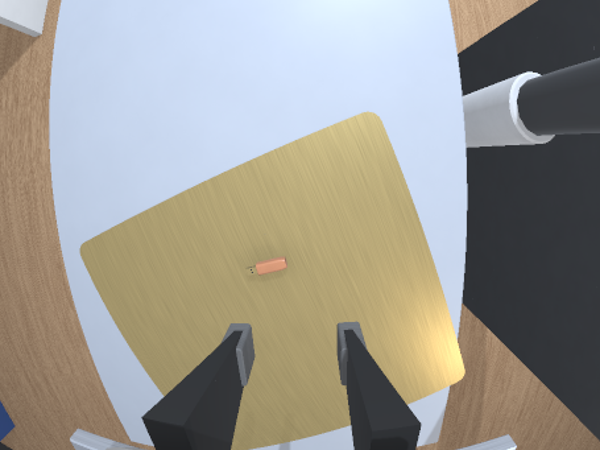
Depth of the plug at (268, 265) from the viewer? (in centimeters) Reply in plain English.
The plug at (268, 265) has a depth from the camera of 34 centimetres.
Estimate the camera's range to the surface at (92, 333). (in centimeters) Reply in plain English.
The surface at (92, 333) has a depth from the camera of 39 centimetres.
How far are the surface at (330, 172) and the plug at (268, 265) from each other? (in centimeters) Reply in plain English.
The direct distance between the surface at (330, 172) and the plug at (268, 265) works out to 12 centimetres.
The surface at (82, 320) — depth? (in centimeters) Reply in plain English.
Measured from the camera, the surface at (82, 320) is 38 centimetres away.
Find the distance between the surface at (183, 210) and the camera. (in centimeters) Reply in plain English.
The surface at (183, 210) sits 34 centimetres from the camera.
